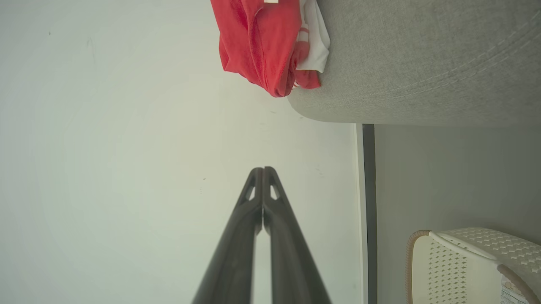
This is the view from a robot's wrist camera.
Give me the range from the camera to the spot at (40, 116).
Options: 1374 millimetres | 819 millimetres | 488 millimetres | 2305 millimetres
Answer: 488 millimetres
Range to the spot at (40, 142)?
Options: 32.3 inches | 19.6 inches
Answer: 19.6 inches
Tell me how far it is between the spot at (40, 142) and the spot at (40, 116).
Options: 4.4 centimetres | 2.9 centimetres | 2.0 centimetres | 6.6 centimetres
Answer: 6.6 centimetres
